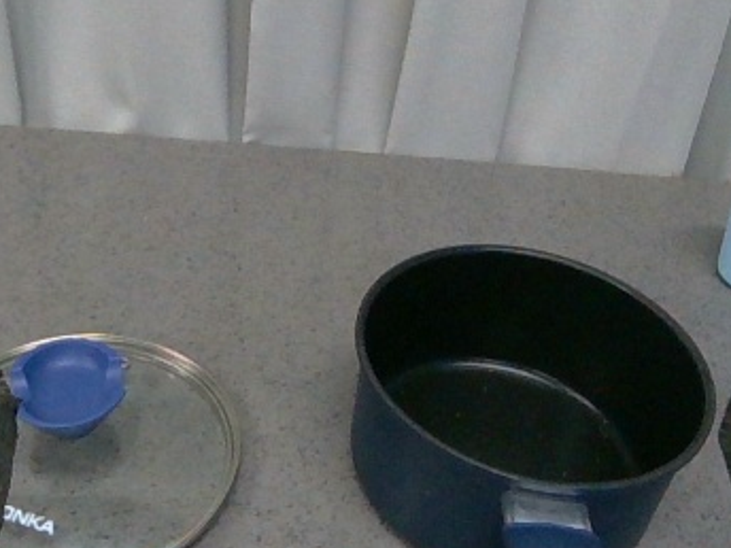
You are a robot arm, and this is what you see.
Prompt: How far laterally do the gripper fingers have to travel to be aligned with the pot at (532, 398)? (in inches) A rough figure will do.
Response: 5 inches right

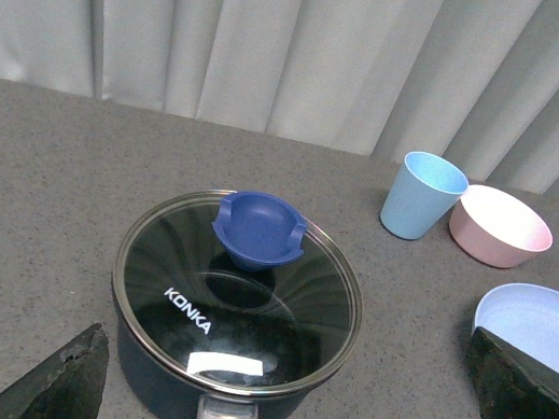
Prompt: How far laterally do the gripper fingers have to travel to be aligned with the lid at (214, 307)? (in inches) A rough figure will do.
Response: 1 inch left

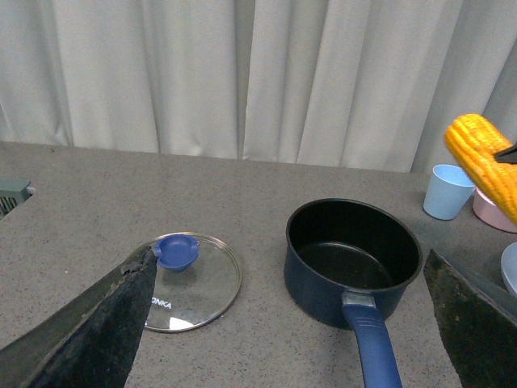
Prompt: How far laterally do the gripper fingers have to travel to be aligned with the lid at (198, 282)? (in inches) A rough figure will do.
Response: 4 inches left

